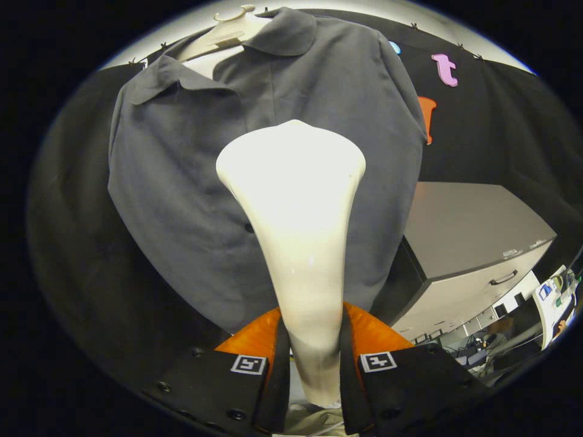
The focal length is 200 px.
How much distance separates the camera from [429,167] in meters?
0.822

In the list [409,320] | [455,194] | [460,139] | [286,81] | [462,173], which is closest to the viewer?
[286,81]

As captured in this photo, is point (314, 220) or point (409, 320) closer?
point (314, 220)

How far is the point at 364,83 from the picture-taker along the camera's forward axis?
6.44 inches

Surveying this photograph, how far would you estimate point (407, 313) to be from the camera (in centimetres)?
28.0

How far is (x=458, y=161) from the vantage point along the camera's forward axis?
2.520 feet

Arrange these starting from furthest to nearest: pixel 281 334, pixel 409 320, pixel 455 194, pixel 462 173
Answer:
pixel 462 173
pixel 455 194
pixel 409 320
pixel 281 334

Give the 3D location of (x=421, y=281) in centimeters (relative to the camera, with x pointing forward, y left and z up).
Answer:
(24.0, -19.9, -11.3)

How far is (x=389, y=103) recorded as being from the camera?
6.90 inches

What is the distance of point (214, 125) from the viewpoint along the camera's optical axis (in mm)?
178

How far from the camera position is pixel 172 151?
193 mm

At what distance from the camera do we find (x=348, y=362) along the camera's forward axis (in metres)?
0.064

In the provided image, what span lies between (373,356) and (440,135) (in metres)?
1.129

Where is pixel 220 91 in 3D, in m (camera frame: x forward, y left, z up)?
(0.156, 0.083, 0.157)

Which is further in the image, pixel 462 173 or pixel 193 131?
pixel 462 173

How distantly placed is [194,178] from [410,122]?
281 mm

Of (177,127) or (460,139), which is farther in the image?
(460,139)

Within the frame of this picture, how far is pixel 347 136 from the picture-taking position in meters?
0.198

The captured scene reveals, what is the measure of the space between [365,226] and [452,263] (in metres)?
0.178

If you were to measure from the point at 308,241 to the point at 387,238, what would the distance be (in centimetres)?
20.0

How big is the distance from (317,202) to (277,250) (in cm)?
3.7

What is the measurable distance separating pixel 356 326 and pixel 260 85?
10.21 inches

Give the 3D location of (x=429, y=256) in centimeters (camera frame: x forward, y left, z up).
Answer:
(25.9, -22.5, -7.2)
